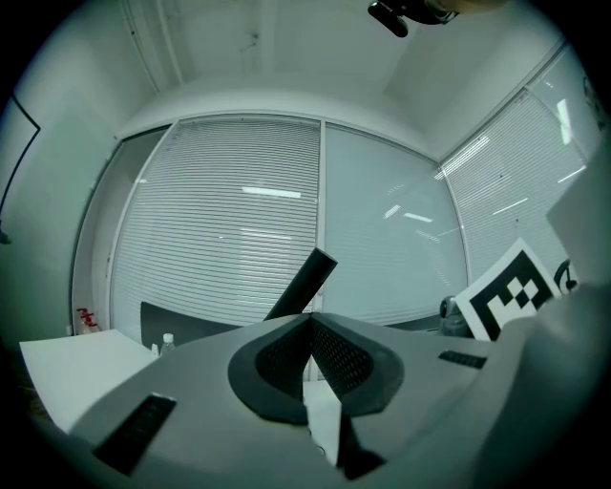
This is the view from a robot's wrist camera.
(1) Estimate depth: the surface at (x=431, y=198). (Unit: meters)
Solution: 0.921
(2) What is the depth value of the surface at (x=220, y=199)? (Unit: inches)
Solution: 26.4
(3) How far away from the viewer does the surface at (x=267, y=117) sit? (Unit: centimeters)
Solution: 86.9
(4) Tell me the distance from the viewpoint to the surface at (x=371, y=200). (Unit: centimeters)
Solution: 80.9
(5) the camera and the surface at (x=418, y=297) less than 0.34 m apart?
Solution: nope
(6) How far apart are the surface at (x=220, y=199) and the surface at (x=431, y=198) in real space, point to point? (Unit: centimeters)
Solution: 149.3
